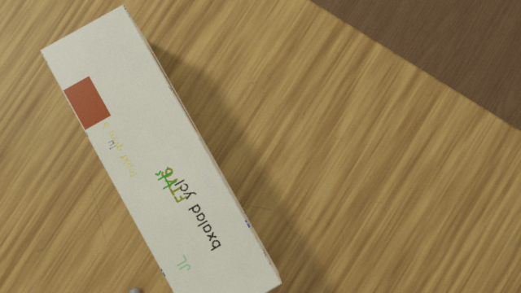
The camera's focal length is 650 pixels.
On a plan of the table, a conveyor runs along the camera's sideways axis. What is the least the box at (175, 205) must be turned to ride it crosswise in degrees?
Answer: 31
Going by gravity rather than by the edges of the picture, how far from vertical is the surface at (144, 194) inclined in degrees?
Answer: 90
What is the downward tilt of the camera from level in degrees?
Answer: 84
